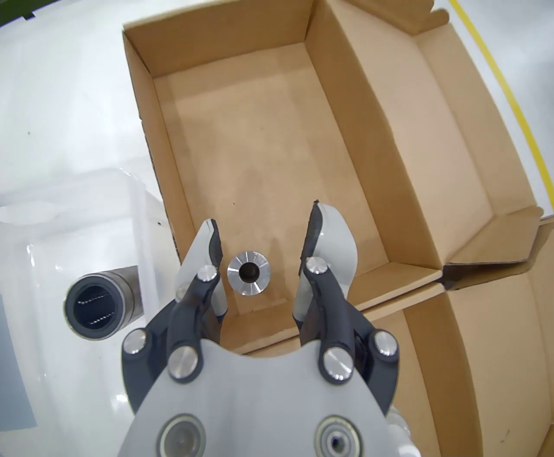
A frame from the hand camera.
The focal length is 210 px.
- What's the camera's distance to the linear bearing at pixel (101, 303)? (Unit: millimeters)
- 165 mm
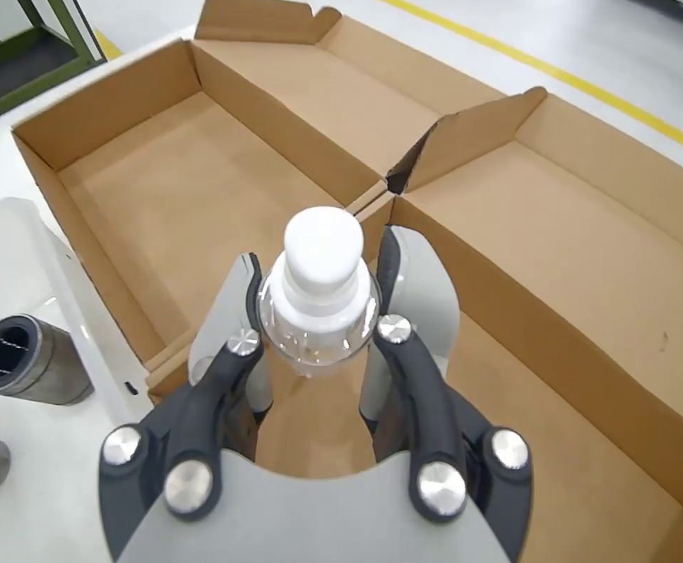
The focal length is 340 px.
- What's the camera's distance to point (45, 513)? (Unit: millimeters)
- 225 mm
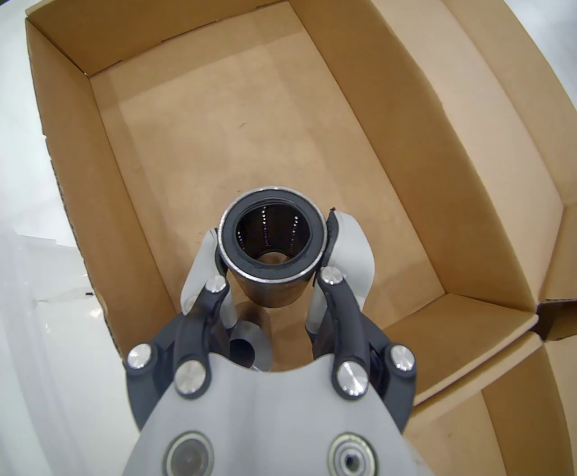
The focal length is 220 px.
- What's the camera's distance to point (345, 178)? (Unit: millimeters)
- 177 mm
